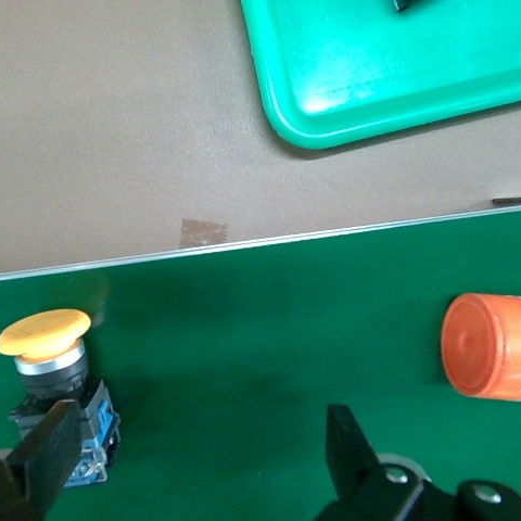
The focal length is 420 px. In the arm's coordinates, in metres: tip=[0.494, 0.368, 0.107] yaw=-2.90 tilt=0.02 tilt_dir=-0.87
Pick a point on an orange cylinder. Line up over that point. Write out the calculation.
Orange cylinder: at (510, 347)
Going straight down, the gripper lands at: (213, 373)
Gap right in the image ≈ 0.122 m
Gap up in the image ≈ 0.023 m
Image right, in the arm's axes = (cos(yaw), sin(yaw)) = (cos(-2.90), sin(-2.90)) = (-0.971, -0.239)
Image up, in the arm's axes = (-sin(yaw), cos(yaw)) = (0.239, -0.971)
Move = gap right · image right + gap up · image up = 0.122 · (-0.971, -0.239) + 0.023 · (0.239, -0.971) = (-0.113, -0.051) m
Target = tip + move = (0.494, 0.368) + (-0.113, -0.051) = (0.381, 0.317) m
Distance to move = √((-0.113)² + (-0.051)²) = 0.124 m
Already lined up (within 0.02 m)? 0.124 ≥ 0.02, so no
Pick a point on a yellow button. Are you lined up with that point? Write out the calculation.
Yellow button: at (42, 335)
Going straight down, the gripper lands at: (213, 373)
Gap right in the image ≈ -0.073 m
Gap up in the image ≈ 0.027 m
Image right, in the arm's axes = (cos(yaw), sin(yaw)) = (cos(-2.90), sin(-2.90)) = (-0.971, -0.239)
Image up, in the arm's axes = (-sin(yaw), cos(yaw)) = (0.239, -0.971)
Move = gap right · image right + gap up · image up = -0.073 · (-0.971, -0.239) + 0.027 · (0.239, -0.971) = (0.077, -0.009) m
Target = tip + move = (0.494, 0.368) + (0.077, -0.009) = (0.571, 0.359) m
Distance to move = √(0.077² + (-0.009)²) = 0.078 m
Lined up (within 0.02 m)? 0.078 ≥ 0.02, so no
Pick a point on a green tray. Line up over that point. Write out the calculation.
Green tray: at (352, 71)
Going straight down, the gripper lands at: (213, 373)
Gap right in the image ≈ 0.084 m
Gap up in the image ≈ 0.166 m
Image right, in the arm's axes = (cos(yaw), sin(yaw)) = (cos(-2.90), sin(-2.90)) = (-0.971, -0.239)
Image up, in the arm's axes = (-sin(yaw), cos(yaw)) = (0.239, -0.971)
Move = gap right · image right + gap up · image up = 0.084 · (-0.971, -0.239) + 0.166 · (0.239, -0.971) = (-0.042, -0.181) m
Target = tip + move = (0.494, 0.368) + (-0.042, -0.181) = (0.452, 0.187) m
Distance to move = √((-0.042)² + (-0.181)²) = 0.186 m
Already lined up (within 0.02 m)? 0.186 ≥ 0.02, so no
